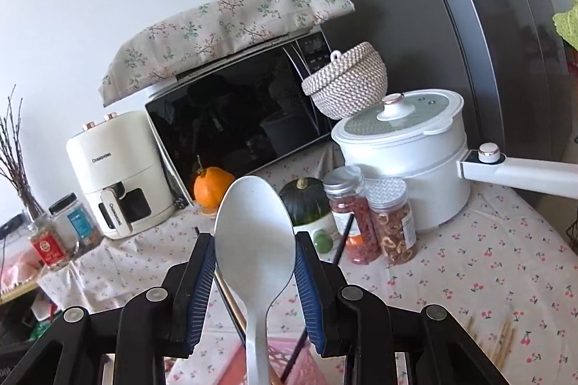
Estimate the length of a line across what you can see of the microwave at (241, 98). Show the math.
Actual size ≈ 26.1 cm
Opposite edges: (222, 58), (272, 162)
Size in the image = sqrt((272 - 222)^2 + (162 - 58)^2) = 115 px
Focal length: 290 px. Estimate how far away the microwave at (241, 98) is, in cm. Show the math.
Distance from the camera = focal length * actual size / size in the image = 290 * 26.1 / 115 = 65.8 cm
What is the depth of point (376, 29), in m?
0.661
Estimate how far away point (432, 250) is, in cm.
35.3
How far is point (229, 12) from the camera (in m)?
0.539
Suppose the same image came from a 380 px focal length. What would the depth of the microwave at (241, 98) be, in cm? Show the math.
Distance from the camera = focal length * actual size / size in the image = 380 * 26.1 / 115 = 86.2 cm
